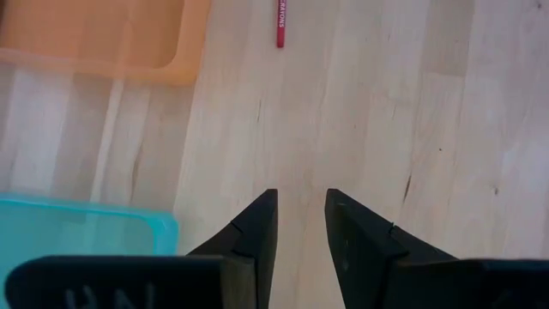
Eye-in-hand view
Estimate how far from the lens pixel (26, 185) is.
31 centimetres
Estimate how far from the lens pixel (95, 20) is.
31 centimetres
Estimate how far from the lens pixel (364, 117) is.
29 centimetres
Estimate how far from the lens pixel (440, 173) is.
28 centimetres
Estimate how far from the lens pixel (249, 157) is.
30 centimetres
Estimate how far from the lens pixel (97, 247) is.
30 centimetres
